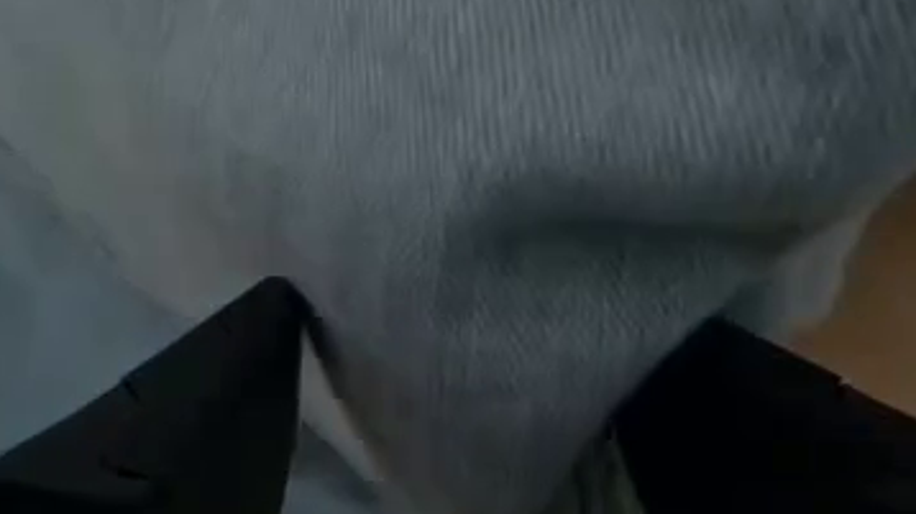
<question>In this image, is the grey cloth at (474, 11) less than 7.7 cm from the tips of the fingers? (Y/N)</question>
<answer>Y</answer>
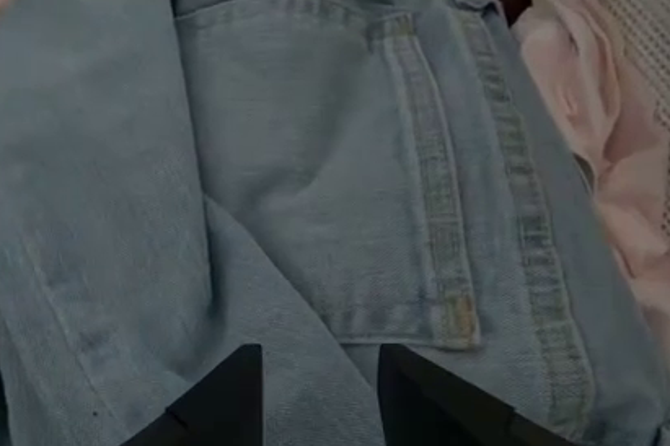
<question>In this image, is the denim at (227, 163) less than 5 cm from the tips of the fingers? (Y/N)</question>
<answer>N</answer>
